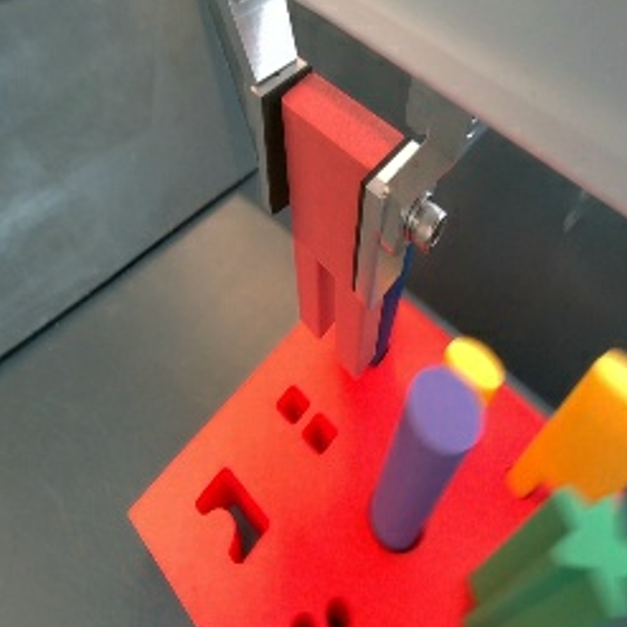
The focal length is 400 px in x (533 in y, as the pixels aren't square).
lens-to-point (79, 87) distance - 382 mm
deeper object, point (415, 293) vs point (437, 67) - Point (415, 293)
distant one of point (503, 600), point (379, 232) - Point (503, 600)
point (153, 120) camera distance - 419 mm
